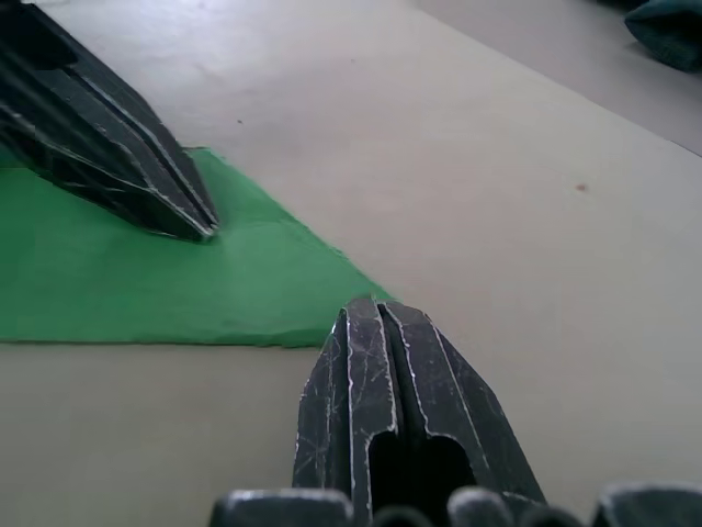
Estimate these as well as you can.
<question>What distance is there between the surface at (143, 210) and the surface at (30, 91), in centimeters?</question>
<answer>3.9 cm</answer>
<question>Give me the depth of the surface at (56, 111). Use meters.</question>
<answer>0.110 m</answer>
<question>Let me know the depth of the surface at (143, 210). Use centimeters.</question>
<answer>12.7 cm</answer>
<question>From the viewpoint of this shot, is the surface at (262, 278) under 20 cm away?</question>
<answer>Yes</answer>
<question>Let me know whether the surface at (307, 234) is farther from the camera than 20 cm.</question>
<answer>No</answer>
